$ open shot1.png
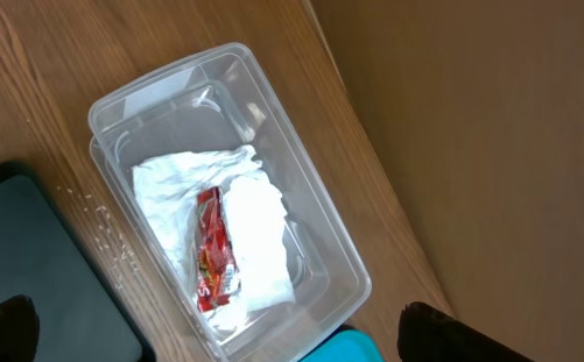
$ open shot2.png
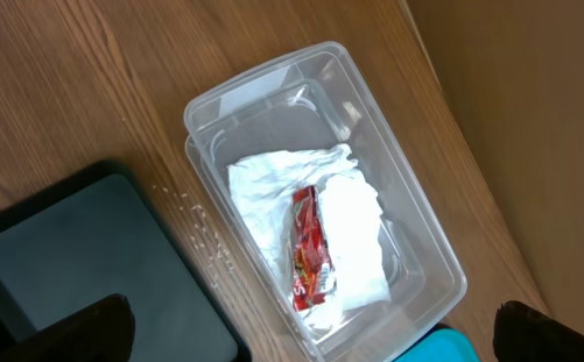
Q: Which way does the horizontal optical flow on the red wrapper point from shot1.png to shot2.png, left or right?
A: right
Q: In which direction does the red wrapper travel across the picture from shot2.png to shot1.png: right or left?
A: left
